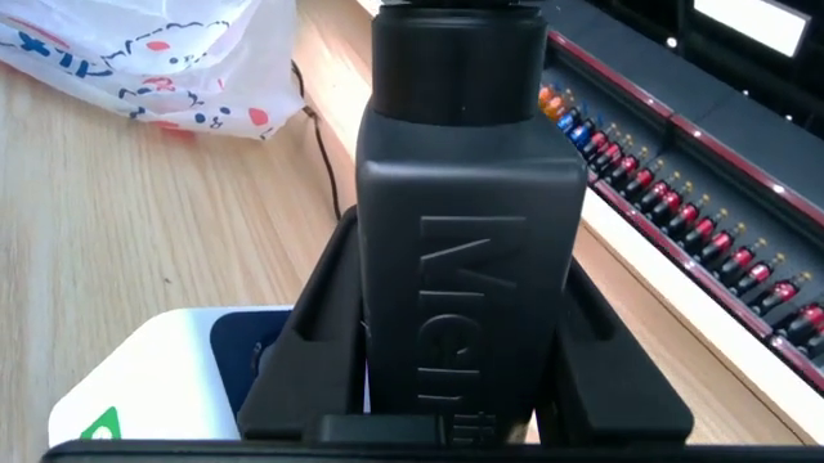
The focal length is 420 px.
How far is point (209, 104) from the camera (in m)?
0.290
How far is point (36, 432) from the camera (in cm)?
12.9
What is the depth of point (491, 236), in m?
0.067
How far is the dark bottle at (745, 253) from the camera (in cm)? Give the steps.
True size ≈ 21.7 cm
Opposite edges: (719, 280), (761, 238)
Apparent size = sqrt((761 - 719)^2 + (280 - 238)^2) = 59 px
Distance = focal length * true size / apparent size = 420 * 21.7 / 59 = 154.5 cm
